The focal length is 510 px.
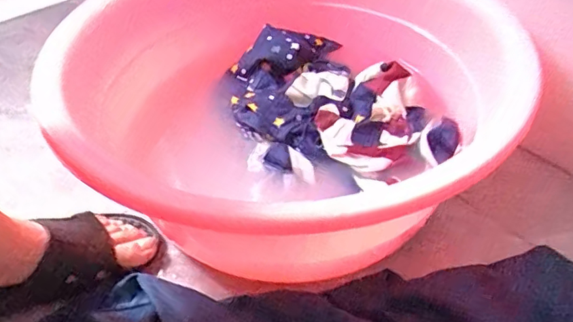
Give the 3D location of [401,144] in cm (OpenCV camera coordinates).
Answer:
(12.8, -1.8, 56.6)

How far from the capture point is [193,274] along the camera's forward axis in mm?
556

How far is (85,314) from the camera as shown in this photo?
50.1cm

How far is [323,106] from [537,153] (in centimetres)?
28.8

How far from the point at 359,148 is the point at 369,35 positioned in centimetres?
20.7

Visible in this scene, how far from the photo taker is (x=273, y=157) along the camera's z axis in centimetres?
57.8

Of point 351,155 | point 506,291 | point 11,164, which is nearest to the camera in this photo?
point 506,291

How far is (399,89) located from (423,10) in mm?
112

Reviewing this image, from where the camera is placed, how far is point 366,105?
0.609m

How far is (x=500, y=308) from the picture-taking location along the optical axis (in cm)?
46.8

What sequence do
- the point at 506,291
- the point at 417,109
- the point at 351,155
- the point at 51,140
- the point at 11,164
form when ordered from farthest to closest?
the point at 11,164, the point at 417,109, the point at 351,155, the point at 506,291, the point at 51,140

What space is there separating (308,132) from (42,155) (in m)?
0.378

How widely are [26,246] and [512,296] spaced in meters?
0.454

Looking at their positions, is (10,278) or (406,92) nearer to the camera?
(10,278)

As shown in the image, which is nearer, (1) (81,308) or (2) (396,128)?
(1) (81,308)

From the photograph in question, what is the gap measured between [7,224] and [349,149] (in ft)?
1.133

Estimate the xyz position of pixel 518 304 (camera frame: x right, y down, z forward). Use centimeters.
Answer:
(21.4, 13.3, 46.6)

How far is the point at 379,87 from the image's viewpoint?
620 millimetres

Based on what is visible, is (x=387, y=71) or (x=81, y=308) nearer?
(x=81, y=308)

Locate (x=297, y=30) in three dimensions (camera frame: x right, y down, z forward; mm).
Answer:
(16, -185, 727)

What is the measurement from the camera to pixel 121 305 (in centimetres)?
50.5

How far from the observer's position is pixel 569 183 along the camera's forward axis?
624 millimetres

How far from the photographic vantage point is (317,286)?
51.7 centimetres
